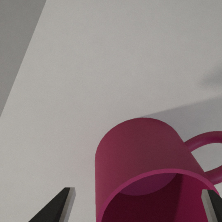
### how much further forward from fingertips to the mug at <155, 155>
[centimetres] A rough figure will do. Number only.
4

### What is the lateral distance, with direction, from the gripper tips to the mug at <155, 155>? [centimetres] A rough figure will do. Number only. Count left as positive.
-1

